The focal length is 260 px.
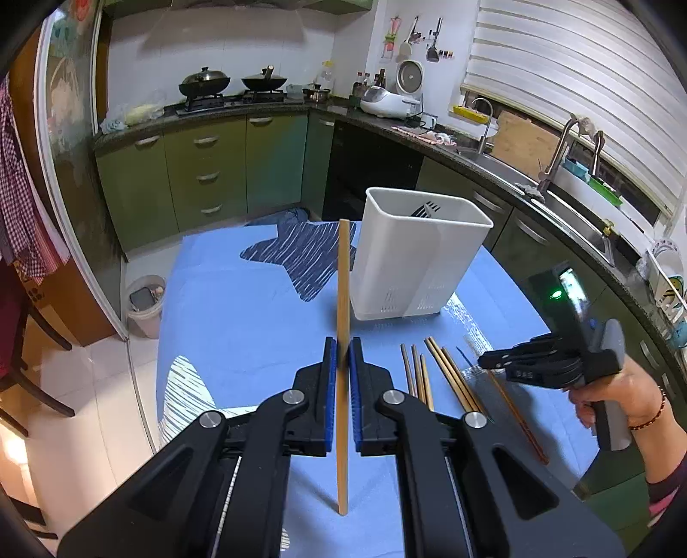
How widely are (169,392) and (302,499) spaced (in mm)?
175

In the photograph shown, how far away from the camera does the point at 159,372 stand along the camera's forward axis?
0.244m

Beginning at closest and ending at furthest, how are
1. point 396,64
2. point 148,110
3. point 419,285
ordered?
point 419,285, point 148,110, point 396,64

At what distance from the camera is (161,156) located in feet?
3.380

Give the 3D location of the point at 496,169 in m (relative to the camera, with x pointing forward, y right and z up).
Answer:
(0.862, 0.622, 0.447)

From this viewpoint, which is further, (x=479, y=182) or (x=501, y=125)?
(x=501, y=125)

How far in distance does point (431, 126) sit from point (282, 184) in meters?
1.017

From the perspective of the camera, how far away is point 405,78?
1253 mm

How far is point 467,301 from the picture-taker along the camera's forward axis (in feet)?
1.297

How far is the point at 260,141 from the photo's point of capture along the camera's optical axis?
133.8 cm

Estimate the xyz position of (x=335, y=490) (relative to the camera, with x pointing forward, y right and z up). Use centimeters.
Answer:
(18.6, -0.6, -19.2)

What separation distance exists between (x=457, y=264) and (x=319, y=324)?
0.184 m

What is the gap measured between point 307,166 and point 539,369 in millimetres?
1704

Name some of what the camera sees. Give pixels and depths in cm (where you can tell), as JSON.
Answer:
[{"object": "white utensil holder", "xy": [423, 257], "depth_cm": 27.2}, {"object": "pale chopstick", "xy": [342, 300]}]

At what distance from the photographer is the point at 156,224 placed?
126.6cm

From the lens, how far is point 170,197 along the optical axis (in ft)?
4.003

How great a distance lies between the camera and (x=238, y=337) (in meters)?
0.293

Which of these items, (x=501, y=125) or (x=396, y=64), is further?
(x=396, y=64)
